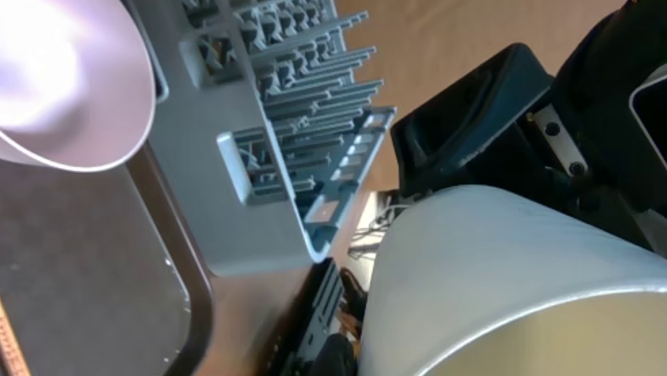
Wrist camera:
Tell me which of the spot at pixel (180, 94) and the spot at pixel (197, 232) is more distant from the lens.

The spot at pixel (197, 232).

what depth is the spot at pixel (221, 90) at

Around 31.9 centimeters.

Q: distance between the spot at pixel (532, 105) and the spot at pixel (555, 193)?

Around 3.8 centimeters.

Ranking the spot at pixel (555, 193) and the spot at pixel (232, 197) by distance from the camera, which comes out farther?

The spot at pixel (232, 197).

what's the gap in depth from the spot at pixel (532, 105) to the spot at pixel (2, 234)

Around 5.6 centimeters.

